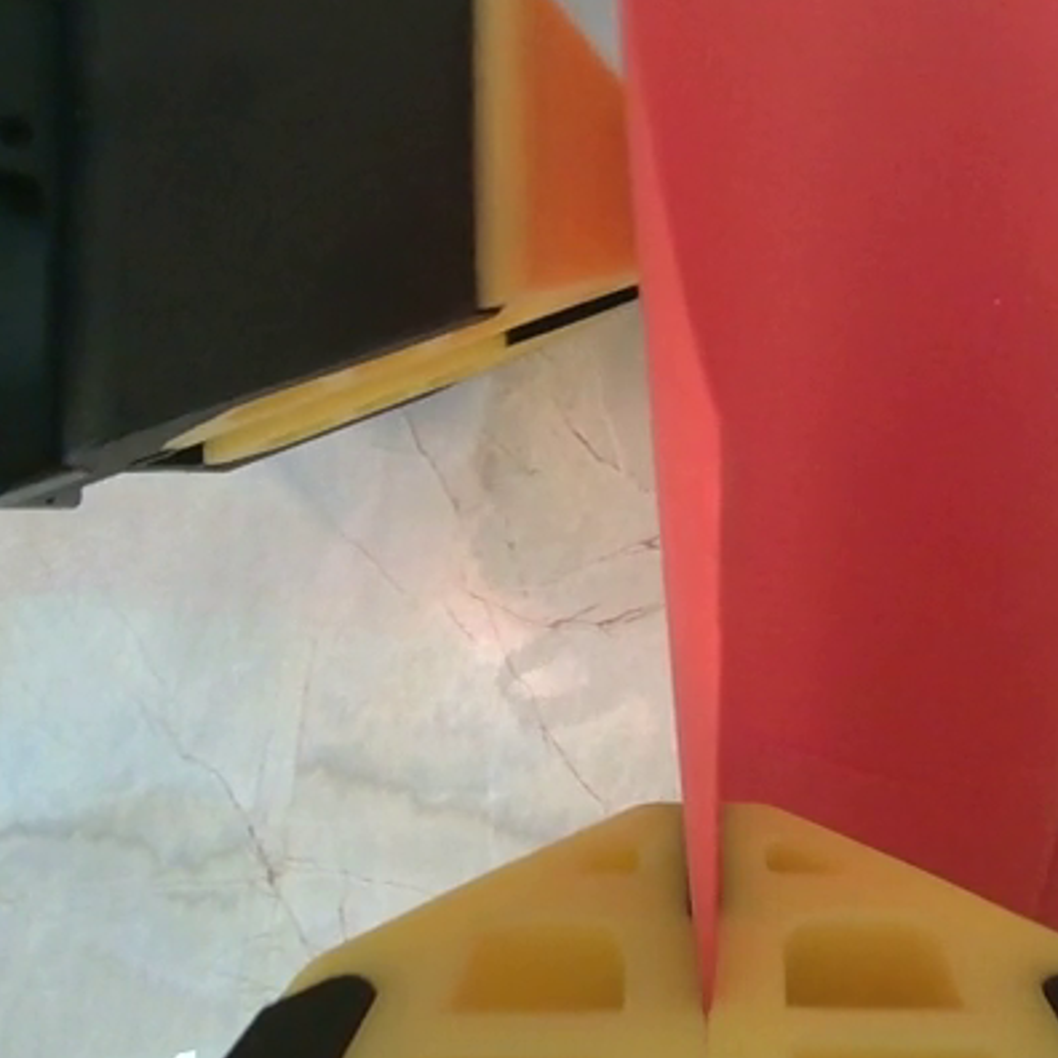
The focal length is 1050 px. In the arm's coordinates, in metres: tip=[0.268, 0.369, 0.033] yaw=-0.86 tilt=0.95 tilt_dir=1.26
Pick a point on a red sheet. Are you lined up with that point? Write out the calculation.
Red sheet: at (931, 108)
Spot straight below the gripper: (838, 850)
Gap right in the image: about 0.021 m
Gap up in the image: about 0.077 m
Image right, in the arm's axes = (cos(yaw), sin(yaw)) = (cos(-0.86), sin(-0.86)) = (0.652, -0.758)
Image up, in the arm's axes = (-sin(yaw), cos(yaw)) = (0.758, 0.652)
Move = gap right * image right + gap up * image up = 0.021 * (0.652, -0.758) + 0.077 * (0.758, 0.652) = (0.072, 0.034) m
Target = tip + move = (0.268, 0.369) + (0.072, 0.034) = (0.340, 0.403) m
Distance to move = sqrt(0.072^2 + 0.034^2) = 0.080 m
Lined up (within 0.02 m)? 0.080 >= 0.02, so no
